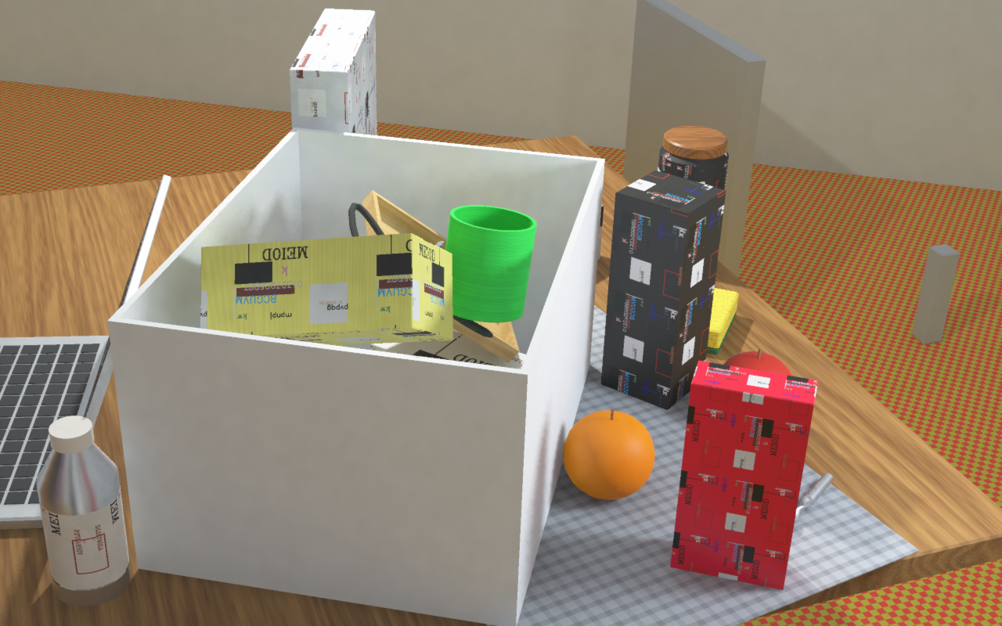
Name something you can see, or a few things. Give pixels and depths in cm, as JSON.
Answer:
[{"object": "mug", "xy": [490, 262], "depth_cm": 106.4}]

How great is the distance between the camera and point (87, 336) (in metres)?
1.347

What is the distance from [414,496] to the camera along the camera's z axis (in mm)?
966

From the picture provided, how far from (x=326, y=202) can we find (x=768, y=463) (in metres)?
0.533

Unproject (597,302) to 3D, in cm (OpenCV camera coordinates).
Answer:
(10.5, -1.2, 147.2)

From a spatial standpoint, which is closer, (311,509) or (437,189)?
(311,509)

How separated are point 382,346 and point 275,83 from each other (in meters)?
3.162

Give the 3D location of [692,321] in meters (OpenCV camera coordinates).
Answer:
(0.179, 0.008, 1.263)

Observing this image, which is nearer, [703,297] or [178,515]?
[178,515]

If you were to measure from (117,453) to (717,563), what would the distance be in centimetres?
53.0

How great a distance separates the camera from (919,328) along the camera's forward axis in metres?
3.057

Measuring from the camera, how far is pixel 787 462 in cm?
99.9

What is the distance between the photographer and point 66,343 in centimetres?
133.4

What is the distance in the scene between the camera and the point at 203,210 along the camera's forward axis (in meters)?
1.655

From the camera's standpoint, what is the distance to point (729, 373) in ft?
3.302

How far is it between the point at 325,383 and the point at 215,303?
0.421ft

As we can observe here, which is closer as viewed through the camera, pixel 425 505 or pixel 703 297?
pixel 425 505

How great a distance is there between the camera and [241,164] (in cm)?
386.5
